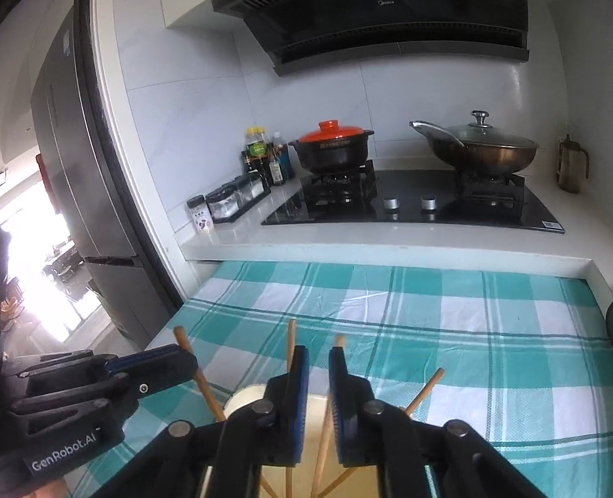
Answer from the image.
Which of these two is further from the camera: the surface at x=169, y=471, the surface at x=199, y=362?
the surface at x=199, y=362

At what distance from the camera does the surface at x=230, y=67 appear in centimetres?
89.1 cm

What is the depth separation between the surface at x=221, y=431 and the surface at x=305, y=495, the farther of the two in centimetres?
12.7 cm

